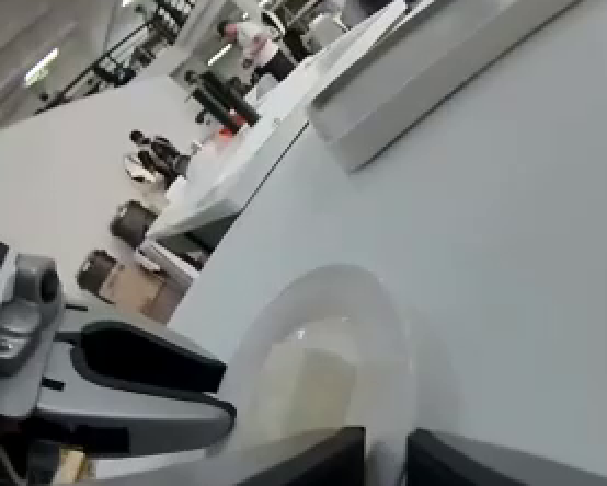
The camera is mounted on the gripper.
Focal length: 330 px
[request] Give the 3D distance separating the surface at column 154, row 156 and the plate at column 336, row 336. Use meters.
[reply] 4.94
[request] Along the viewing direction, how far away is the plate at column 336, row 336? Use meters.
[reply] 0.16
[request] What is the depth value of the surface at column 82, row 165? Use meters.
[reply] 4.19
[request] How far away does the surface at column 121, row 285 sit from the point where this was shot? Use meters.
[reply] 3.79
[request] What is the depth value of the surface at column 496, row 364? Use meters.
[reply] 0.10
